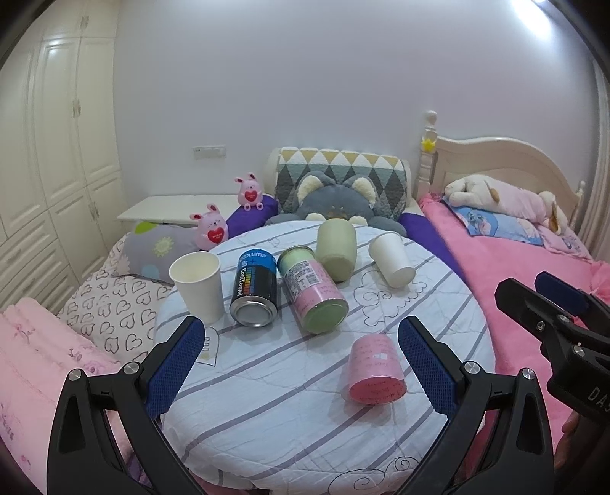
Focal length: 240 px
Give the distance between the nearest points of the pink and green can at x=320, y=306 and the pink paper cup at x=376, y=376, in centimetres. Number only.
5.4
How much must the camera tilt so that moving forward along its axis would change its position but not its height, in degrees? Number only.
32
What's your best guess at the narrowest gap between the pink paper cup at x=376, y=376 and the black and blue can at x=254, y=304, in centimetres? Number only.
10.9
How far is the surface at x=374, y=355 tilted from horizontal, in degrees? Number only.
20
